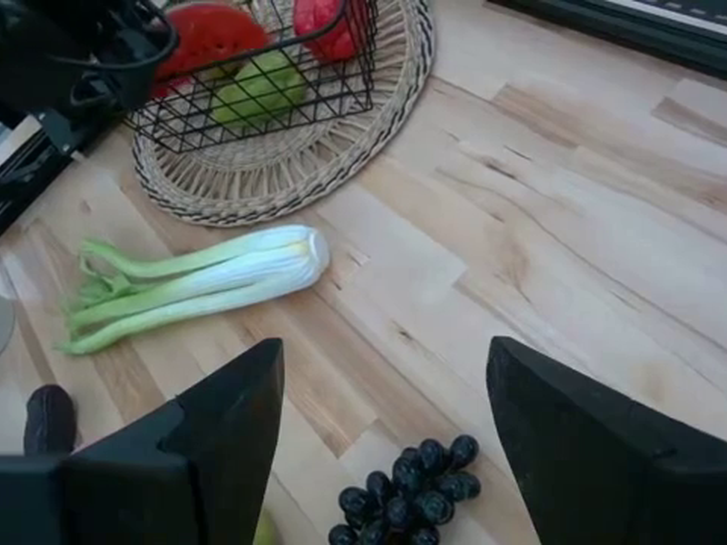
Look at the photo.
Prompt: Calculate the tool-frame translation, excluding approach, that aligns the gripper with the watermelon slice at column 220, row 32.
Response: left by 12.7 centimeters, up by 10.6 centimeters

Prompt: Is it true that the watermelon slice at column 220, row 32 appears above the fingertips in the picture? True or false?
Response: true

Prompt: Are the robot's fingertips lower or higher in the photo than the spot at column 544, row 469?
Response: higher

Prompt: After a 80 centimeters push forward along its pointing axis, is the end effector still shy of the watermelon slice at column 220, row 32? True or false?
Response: false

